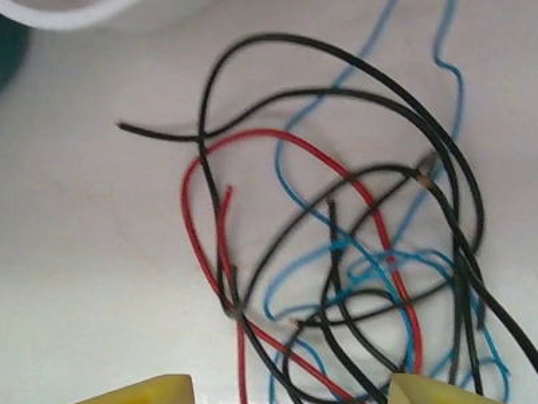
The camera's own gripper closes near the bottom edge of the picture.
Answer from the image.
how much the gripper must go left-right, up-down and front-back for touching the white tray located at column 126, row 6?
It's 2.1 inches to the left, 2.2 inches up and 4.5 inches forward.
